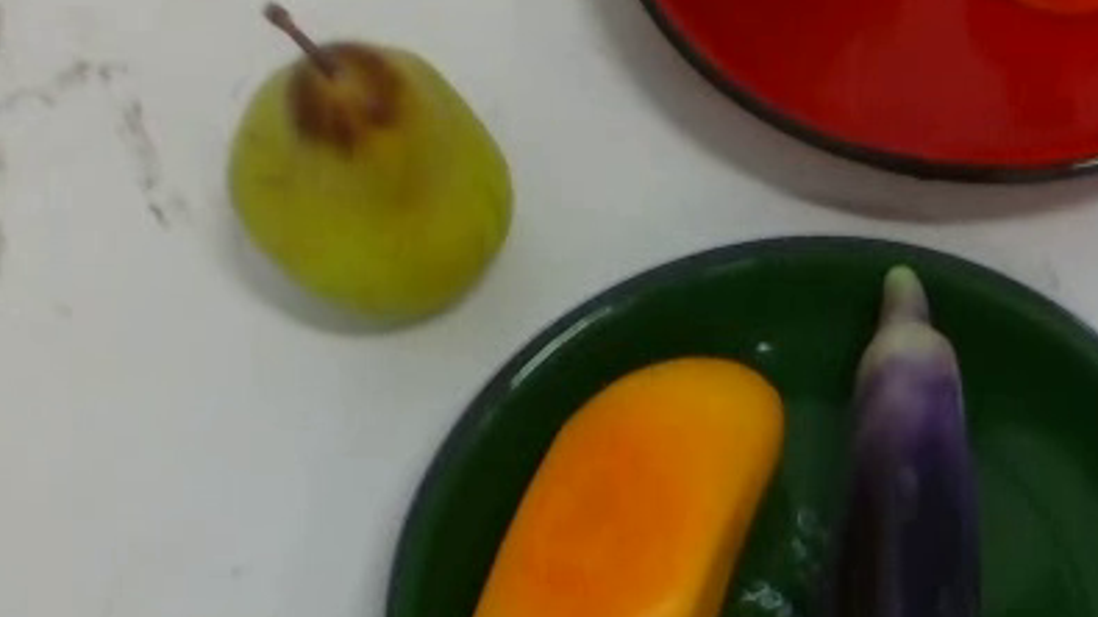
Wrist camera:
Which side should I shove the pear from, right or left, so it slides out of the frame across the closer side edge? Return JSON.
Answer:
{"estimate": "right"}
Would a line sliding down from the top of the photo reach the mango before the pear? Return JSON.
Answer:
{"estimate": "no"}
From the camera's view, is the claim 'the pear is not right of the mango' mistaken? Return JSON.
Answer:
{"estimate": "no"}
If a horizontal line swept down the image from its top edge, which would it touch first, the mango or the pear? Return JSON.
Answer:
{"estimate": "the pear"}
